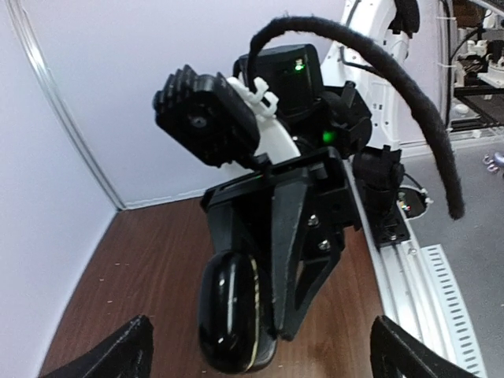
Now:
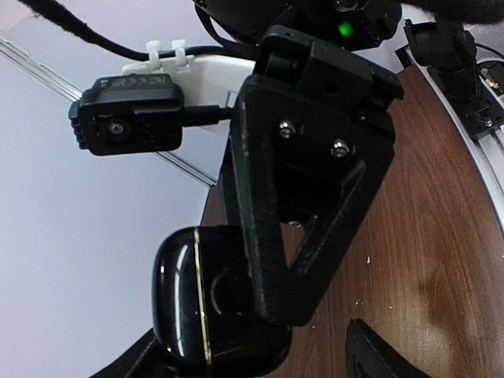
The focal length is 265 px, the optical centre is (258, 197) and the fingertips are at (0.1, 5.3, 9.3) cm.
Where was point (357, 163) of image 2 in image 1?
[325, 256]
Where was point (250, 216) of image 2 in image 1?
[284, 268]
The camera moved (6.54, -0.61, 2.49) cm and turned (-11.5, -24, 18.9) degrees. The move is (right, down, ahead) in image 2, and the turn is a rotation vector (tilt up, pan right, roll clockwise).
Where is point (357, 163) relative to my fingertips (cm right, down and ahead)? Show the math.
Match in image 1: (325, 256)
Lens distortion: small
With the camera's turn undone = (325, 256) rotated by (11.5, 24, -18.9) degrees = (473, 158)
Shift in x = 473 − 357 = 116 px
Pixels from centre = 473 − 258 = 215 px
Depth = (focal length × move right − pixels from centre × move ahead) ÷ shift = (265 × 6.54 − 215 × 2.49) ÷ 116 = (1733.1 − 535.35) ÷ 116 = 1197.75 ÷ 116 = 10.3 cm
Right of the camera ≈ 4.0 cm
Down from the camera ≈ -1.4 cm
From the fingertips = (right, down, depth) − fingertips = (4.0, -1.4, 10.3) − (0.1, 5.3, 9.3) = (3.9, -6.7, 1.0) cm
Would closing now pinch that exact spot? no
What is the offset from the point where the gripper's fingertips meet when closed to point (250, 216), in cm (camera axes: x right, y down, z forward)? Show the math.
Match in image 1: (284, 268)
Lens distortion: small
With the camera's turn undone = (284, 268) rotated by (11.5, 24, -18.9) degrees = (421, 186)
Shift in x = 421 − 250 = 171 px
Pixels from centre = 421 − 258 = 163 px
Depth = (focal length × move right − pixels from centre × move ahead) ÷ shift = (265 × 6.54 − 163 × 2.49) ÷ 171 = (1733.1 − 405.87) ÷ 171 = 1327.23 ÷ 171 = 7.8 cm
Right of the camera = (x − centre x) × depth ÷ focal length = (250 − 258) × 7.8 ÷ 265 = -0.2 cm
Down from the camera = (y − centre y) × depth ÷ focal length = (216 − 197) × 7.8 ÷ 265 = 0.6 cm
From the fingertips = (right, down, depth) − fingertips = (-0.2, 0.6, 7.8) − (0.1, 5.3, 9.3) = (-0.3, -4.7, -1.5) cm
Would closing now pinch that exact spot? no
